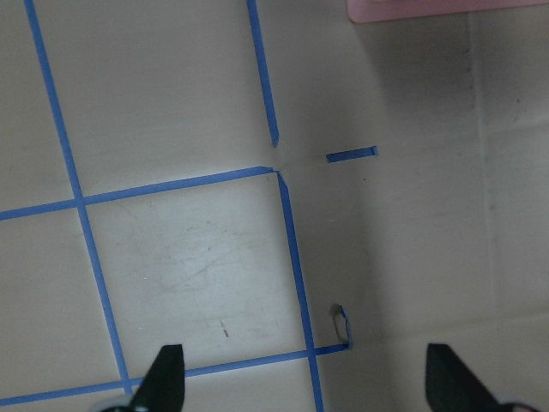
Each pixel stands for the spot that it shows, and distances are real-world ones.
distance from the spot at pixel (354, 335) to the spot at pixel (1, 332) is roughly 0.44 m
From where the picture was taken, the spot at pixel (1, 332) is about 0.49 m away.
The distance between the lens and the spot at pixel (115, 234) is 0.48 m.
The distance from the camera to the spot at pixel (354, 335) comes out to 0.50 m.
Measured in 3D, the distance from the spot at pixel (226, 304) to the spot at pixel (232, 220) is 0.11 m.
